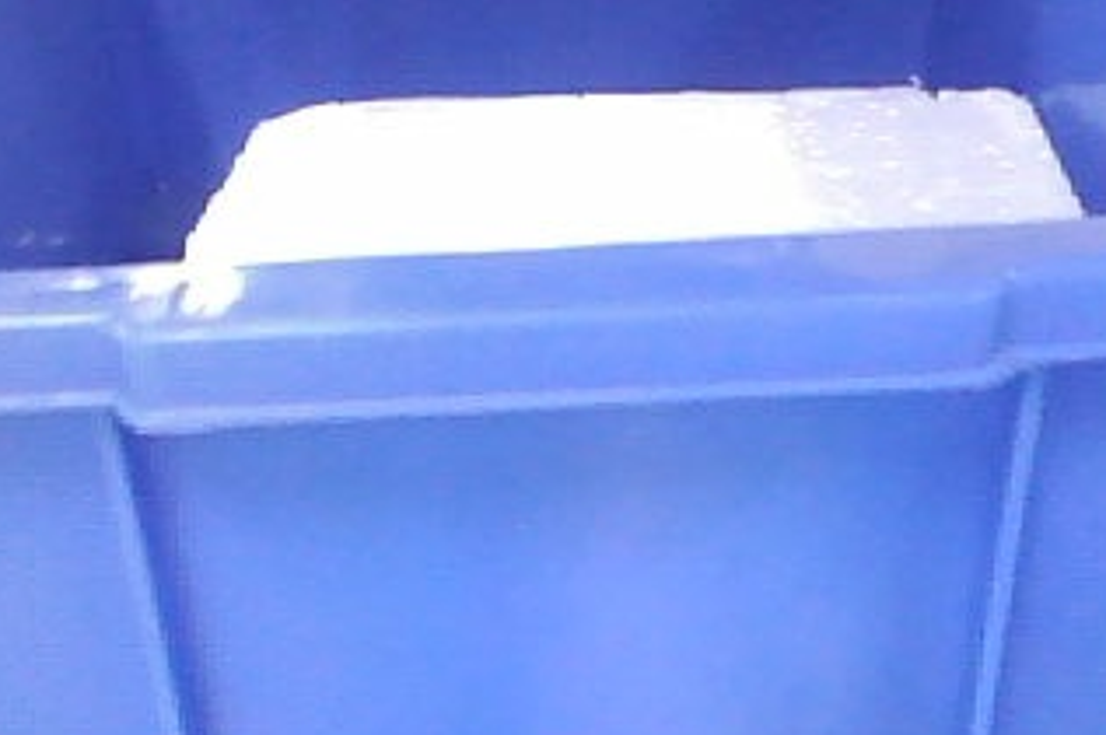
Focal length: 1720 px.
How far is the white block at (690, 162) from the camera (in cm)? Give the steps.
True size ≈ 24.9 cm
Edge pixels: (218, 190), (1049, 141)
Size in pixels = sqrt((1049 - 218)^2 + (190 - 141)^2) = 832 px
Depth = focal length * true size / size in pixels = 1720 * 24.9 / 832 = 51.5 cm
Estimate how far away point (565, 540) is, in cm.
27.4
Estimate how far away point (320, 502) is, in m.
0.268
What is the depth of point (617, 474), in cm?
26.6
